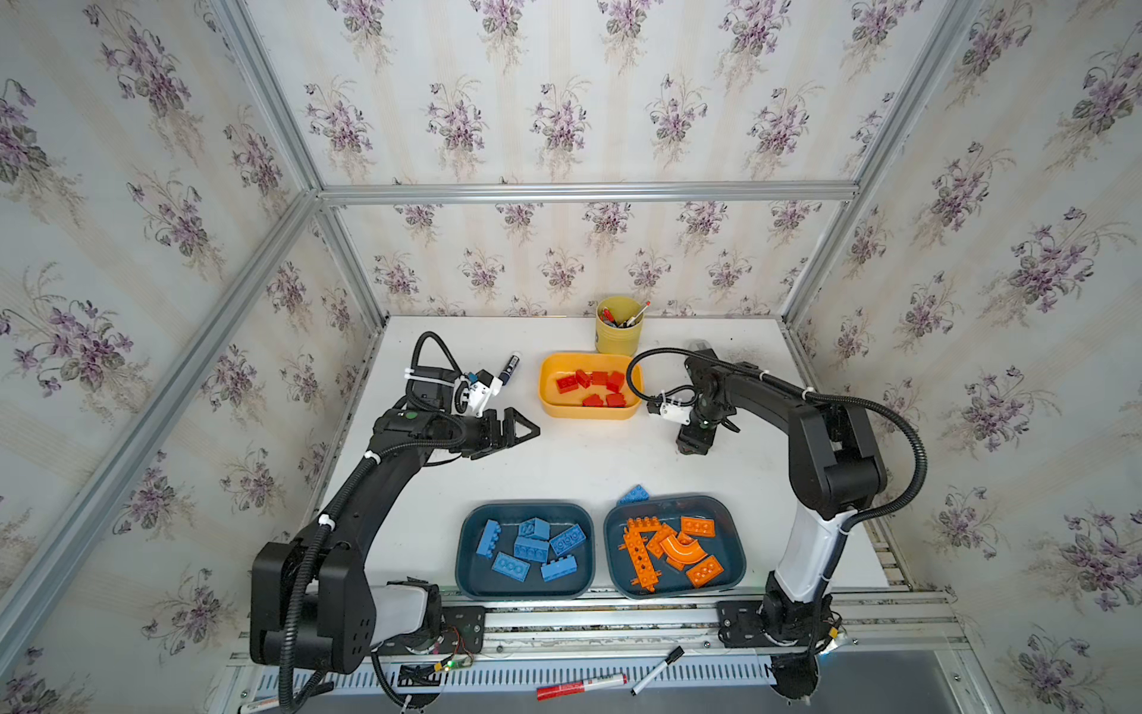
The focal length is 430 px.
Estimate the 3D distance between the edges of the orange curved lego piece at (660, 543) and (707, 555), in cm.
8.5
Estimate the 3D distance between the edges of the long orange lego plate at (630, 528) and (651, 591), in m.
0.11
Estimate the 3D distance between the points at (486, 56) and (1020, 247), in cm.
94.5
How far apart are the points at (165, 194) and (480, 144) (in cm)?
53.8
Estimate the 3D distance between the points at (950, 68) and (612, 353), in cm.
82.8
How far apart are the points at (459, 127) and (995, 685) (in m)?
1.37
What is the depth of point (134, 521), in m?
0.57
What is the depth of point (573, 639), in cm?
73.6
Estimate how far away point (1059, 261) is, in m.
0.62
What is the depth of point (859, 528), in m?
0.88
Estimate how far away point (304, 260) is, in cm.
89.4
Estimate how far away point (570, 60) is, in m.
0.82
